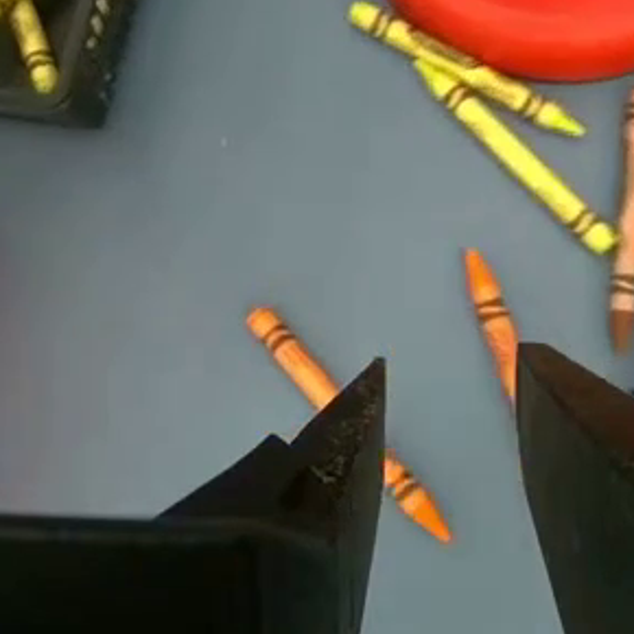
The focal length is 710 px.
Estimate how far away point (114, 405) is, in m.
0.232
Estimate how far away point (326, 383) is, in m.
0.225
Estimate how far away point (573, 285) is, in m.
0.234
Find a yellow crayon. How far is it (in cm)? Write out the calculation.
Pixel: (372, 20)
Opposite edges: (350, 7), (582, 134)
Size in the image = √((582 - 350)² + (134 - 7)²) = 264 px
True size ≈ 9.3 cm
Distance from the camera = focal length × true size / size in the image = 710 × 9.3 / 264 = 25.0 cm
